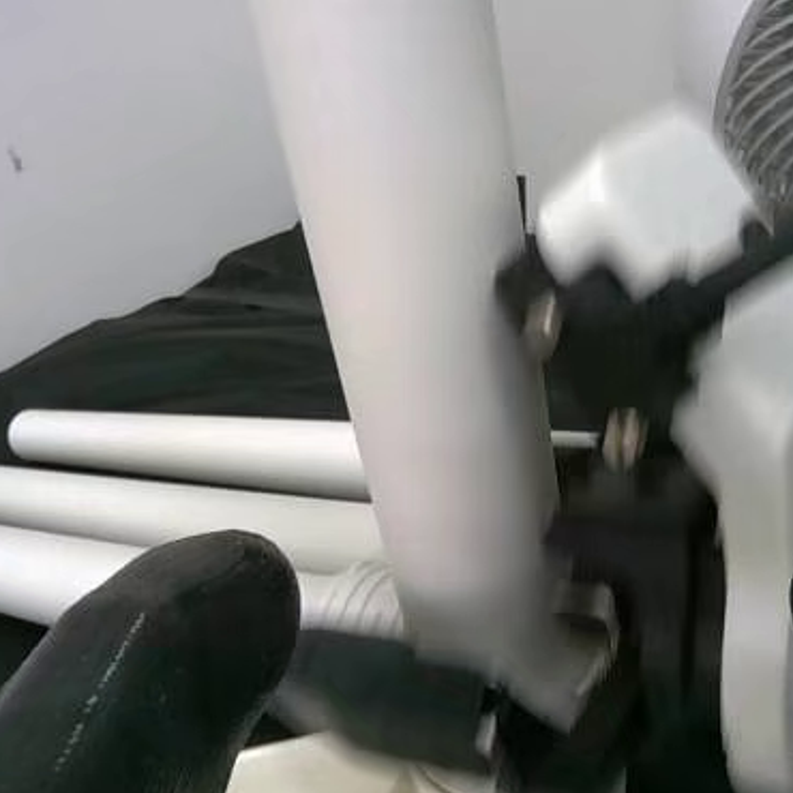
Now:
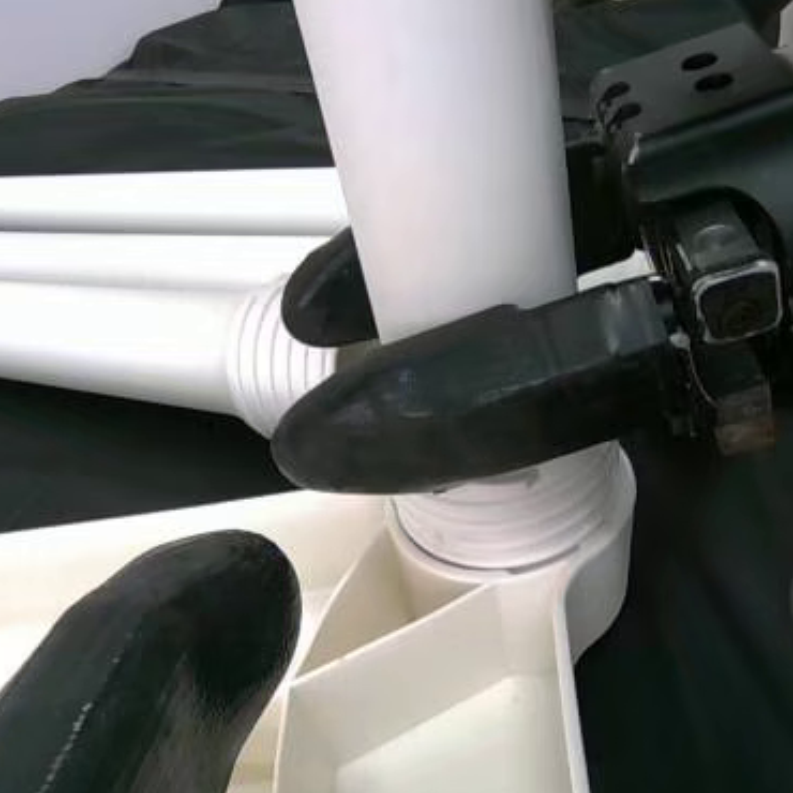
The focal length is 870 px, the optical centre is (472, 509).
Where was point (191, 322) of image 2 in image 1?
hidden
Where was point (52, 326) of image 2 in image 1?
hidden
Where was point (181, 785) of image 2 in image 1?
on the gripper
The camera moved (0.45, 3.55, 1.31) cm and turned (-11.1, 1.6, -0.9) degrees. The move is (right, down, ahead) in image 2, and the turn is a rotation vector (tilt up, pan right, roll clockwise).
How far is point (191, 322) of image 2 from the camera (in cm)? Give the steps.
Same point in image 1: hidden, so can't triangulate
Depth ≈ 26.5 cm
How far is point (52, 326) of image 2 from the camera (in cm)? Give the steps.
Same point in image 1: hidden, so can't triangulate
Depth ≈ 29.0 cm
